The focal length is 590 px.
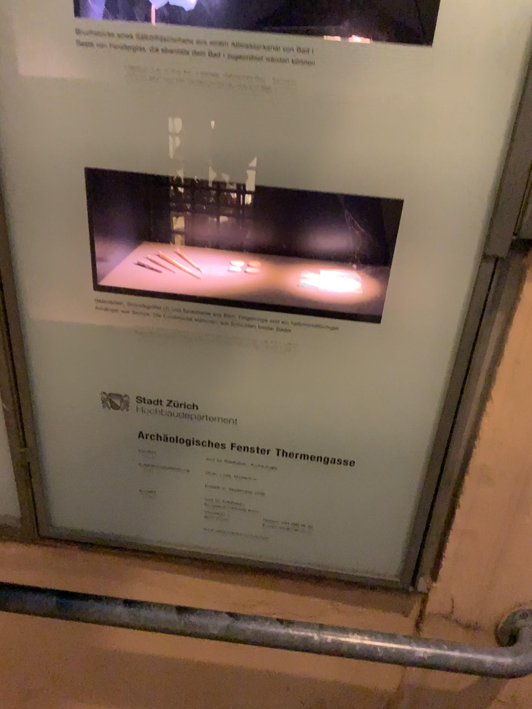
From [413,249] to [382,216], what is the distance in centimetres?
23

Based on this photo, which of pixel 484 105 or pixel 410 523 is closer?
pixel 484 105

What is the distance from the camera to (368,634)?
36.8 inches

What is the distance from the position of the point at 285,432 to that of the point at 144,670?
24.4 inches

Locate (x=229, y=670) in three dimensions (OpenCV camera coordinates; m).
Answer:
(-0.06, 0.59, 1.08)

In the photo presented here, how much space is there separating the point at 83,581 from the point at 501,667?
0.67 meters

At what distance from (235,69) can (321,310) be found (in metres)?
0.29

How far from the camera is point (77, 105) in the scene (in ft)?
2.13

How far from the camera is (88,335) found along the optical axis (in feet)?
2.58

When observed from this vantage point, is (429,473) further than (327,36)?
Yes

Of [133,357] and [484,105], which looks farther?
[133,357]

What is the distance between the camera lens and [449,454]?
0.81 meters

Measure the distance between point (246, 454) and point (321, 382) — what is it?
16 cm

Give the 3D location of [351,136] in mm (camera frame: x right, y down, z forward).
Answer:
(93, -226, 631)

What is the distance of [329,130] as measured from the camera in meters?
0.63

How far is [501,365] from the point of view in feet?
2.43

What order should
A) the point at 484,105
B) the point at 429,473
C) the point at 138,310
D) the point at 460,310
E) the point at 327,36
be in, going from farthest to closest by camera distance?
the point at 429,473
the point at 138,310
the point at 460,310
the point at 327,36
the point at 484,105

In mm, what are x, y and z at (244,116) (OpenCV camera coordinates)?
(-23, -248, 635)

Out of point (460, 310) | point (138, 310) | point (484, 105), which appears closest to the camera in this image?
point (484, 105)

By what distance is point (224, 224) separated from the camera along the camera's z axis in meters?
0.93

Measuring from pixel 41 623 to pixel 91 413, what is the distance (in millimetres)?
492

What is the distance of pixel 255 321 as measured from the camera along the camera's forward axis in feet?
2.46

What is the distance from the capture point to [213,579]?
3.22ft
